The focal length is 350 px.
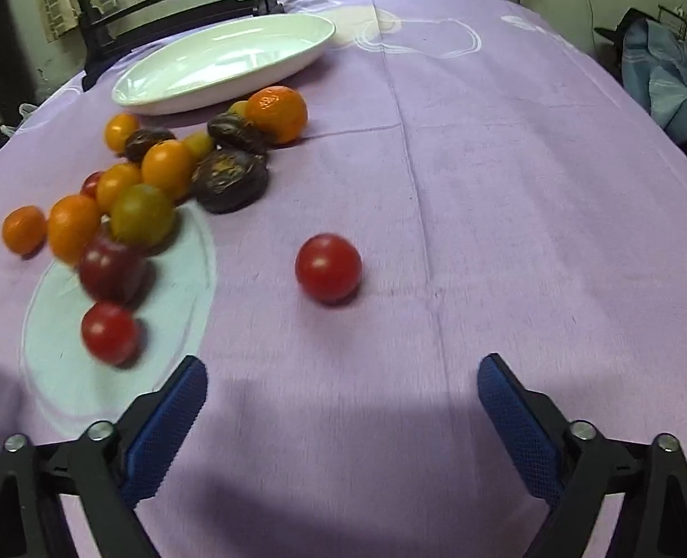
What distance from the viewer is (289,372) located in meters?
0.136

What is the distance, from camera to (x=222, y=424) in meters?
0.125

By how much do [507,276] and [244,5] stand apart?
0.539 meters

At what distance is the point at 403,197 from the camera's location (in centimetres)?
18.5

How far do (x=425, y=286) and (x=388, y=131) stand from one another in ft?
0.416

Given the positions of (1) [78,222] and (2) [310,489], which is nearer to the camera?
(2) [310,489]

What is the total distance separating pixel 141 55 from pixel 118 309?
558mm

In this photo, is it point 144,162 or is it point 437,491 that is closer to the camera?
point 437,491

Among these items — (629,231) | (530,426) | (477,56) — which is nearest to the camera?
(530,426)

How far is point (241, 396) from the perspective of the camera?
0.131 meters

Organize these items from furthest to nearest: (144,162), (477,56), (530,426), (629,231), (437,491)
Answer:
(477,56) > (144,162) > (629,231) > (437,491) > (530,426)

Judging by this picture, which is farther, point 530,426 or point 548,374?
point 548,374

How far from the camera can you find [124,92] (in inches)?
11.34

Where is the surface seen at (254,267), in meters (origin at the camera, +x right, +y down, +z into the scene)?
(-0.044, -0.006, 0.167)

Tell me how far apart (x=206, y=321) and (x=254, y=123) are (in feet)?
0.435

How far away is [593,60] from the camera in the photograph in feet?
0.977

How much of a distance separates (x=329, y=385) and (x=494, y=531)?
0.086m

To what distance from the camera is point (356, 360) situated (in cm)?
13.6

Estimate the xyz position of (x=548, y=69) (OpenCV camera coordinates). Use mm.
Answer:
(214, -214, 266)

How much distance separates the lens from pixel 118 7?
30.03 inches

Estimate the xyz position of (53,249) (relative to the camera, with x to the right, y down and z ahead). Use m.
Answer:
(-0.179, -0.016, 0.159)

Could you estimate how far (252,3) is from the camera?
15.56 inches

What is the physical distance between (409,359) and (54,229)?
0.211m
